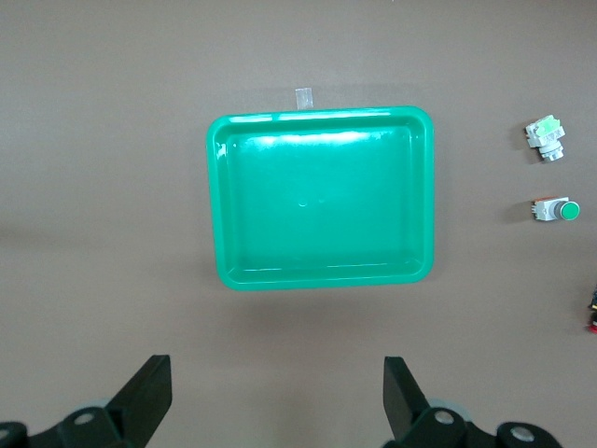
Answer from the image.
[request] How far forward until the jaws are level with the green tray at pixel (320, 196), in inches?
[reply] around 16.1 in
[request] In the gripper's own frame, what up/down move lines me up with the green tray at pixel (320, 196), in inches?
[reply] up: 3.0 in
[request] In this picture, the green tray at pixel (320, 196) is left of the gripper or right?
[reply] right
